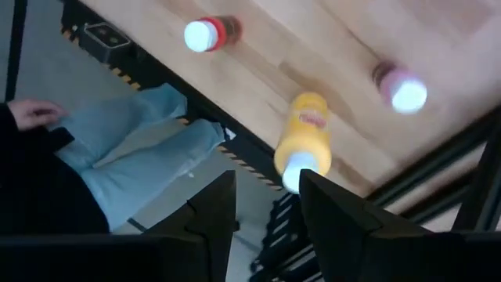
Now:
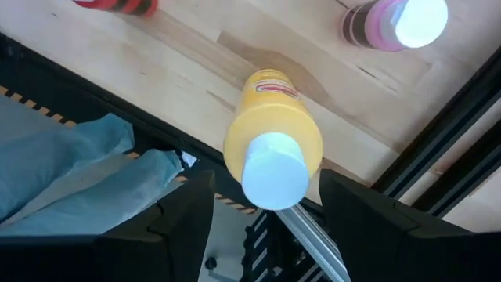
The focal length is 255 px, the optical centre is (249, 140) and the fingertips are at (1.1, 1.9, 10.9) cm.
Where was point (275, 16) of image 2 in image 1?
[324, 55]
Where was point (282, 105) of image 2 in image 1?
[312, 135]
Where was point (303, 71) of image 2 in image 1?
[338, 96]
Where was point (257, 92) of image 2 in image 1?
[299, 120]
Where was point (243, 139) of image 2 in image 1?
[287, 153]
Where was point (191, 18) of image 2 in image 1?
[263, 50]
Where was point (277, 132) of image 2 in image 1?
[306, 153]
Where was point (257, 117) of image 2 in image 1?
[298, 140]
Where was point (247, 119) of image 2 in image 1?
[292, 140]
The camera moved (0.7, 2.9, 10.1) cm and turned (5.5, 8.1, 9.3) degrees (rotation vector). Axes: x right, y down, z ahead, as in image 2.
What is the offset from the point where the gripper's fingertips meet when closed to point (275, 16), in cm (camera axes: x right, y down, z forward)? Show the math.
In image 1: (324, 55)
Lens distortion: small
Corrected for the turn = (324, 55) rotated by (-5.5, -8.1, -9.3) degrees = (273, 76)
Disparity in y = 76 - 16 = 60 px
Pixels from centre = 76 - 140 = -64 px
Depth = (focal length * move down - pixels from centre * move ahead) / disparity = (255 * 2.9 - (-64) * 10.1) / 60 = (739.5 - (-646.4)) / 60 = 1385.9 / 60 = 23.1 cm
Right of the camera = (x - centre x) * depth / focal length = (275 - 249) * 23.1 / 255 = 2.4 cm
Down from the camera = (y - centre y) * depth / focal length = (16 - 140) * 23.1 / 255 = -11.2 cm
From the fingertips = (right, down, depth) - fingertips = (2.4, -11.2, 23.1) - (1.1, 1.9, 10.9) = (1.3, -13.1, 12.2) cm
If I closed now, would that point be between the fingertips? no
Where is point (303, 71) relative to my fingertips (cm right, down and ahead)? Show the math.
In image 1: (338, 96)
Lens distortion: small
Corrected for the turn = (338, 96) rotated by (-5.5, -8.1, -9.3) degrees = (293, 112)
Disparity in y = 112 - 71 = 41 px
Pixels from centre = 112 - 140 = -28 px
Depth = (focal length * move down - pixels from centre * move ahead) / disparity = (255 * 2.9 - (-28) * 10.1) / 41 = (739.5 - (-282.8)) / 41 = 1022.3 / 41 = 24.9 cm
Right of the camera = (x - centre x) * depth / focal length = (303 - 249) * 24.9 / 255 = 5.3 cm
Down from the camera = (y - centre y) * depth / focal length = (71 - 140) * 24.9 / 255 = -6.7 cm
From the fingertips = (right, down, depth) - fingertips = (5.3, -6.7, 24.9) - (1.1, 1.9, 10.9) = (4.2, -8.6, 14.0) cm
If I closed now, would that point be between the fingertips? no
